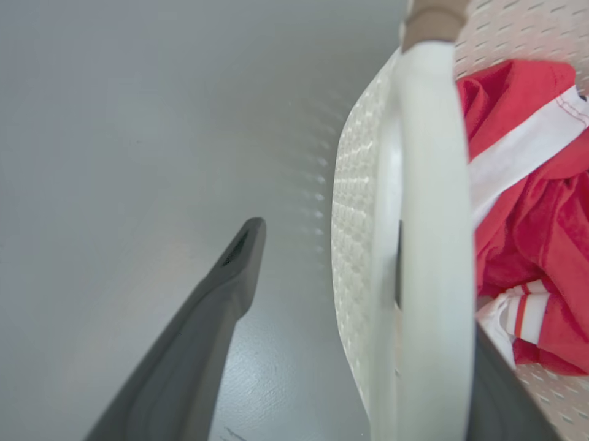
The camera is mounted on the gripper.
Between point (59, 187) and point (331, 426), the greater distance from the camera belongs to point (331, 426).
Of point (161, 29) and point (172, 333), the one nearer the lens is point (172, 333).
The image puts point (231, 416) at a depth of 22.1 cm.
A straight line from point (161, 29) to point (231, 416) would be 26.5 cm long.
Point (164, 233) lies at roughly 20.1 cm from the camera.
The distance separating point (164, 233) and point (293, 65) is roughly 13.9 cm.
From where the picture was taken, point (293, 65) is about 19.6 cm away.
